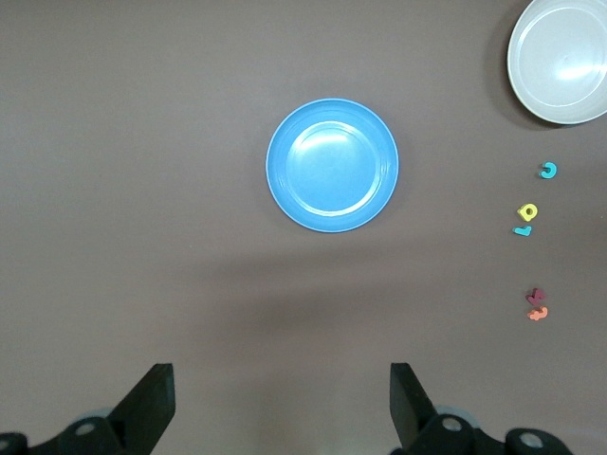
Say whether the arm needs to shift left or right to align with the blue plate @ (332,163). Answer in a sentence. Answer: The side of the gripper that the blue plate @ (332,163) is on is the right.
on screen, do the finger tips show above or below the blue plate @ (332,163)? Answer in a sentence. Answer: In the image, the finger tips are below the blue plate @ (332,163).
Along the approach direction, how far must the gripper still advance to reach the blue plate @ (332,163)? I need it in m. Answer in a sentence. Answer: The approach-axis offset between the TCP and the blue plate @ (332,163) is 0.413 m.
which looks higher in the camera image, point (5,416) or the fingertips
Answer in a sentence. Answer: In the camera image, the fingertips appear higher than point (5,416).
